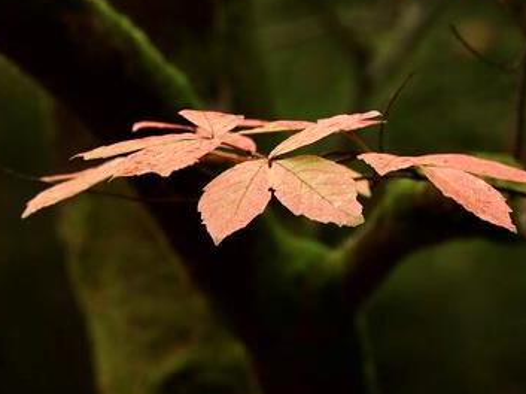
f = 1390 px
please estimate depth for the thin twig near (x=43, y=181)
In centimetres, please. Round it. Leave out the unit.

83

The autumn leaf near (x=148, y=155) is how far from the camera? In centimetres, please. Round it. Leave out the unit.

80

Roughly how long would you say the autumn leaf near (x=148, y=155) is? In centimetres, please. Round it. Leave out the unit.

13

